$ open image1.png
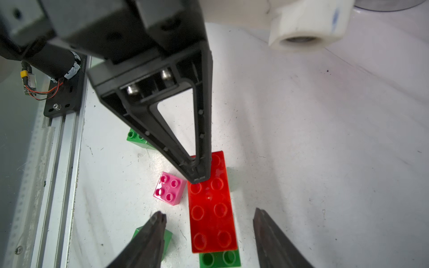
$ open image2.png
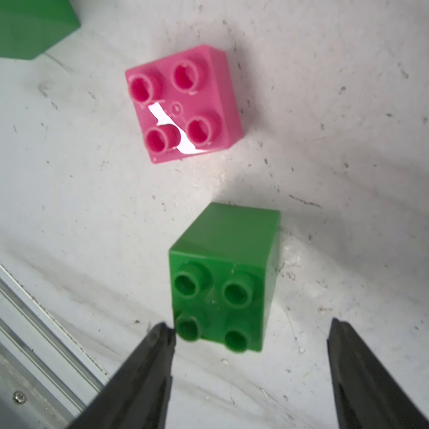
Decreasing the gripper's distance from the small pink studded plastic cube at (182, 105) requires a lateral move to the left.
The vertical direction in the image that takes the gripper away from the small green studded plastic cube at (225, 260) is down.
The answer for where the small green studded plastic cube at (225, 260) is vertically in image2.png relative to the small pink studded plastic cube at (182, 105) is down.
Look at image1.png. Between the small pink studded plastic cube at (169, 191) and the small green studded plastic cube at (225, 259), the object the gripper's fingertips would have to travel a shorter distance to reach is the small green studded plastic cube.
